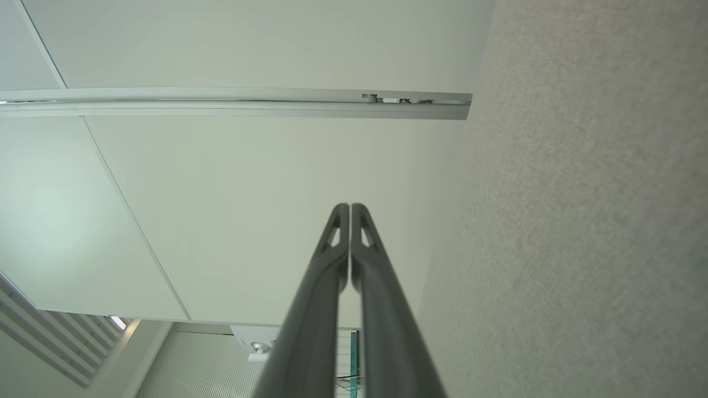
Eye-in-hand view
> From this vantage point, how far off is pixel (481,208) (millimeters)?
296 millimeters
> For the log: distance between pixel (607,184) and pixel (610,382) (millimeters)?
111 millimeters
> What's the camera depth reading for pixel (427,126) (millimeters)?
660 millimeters
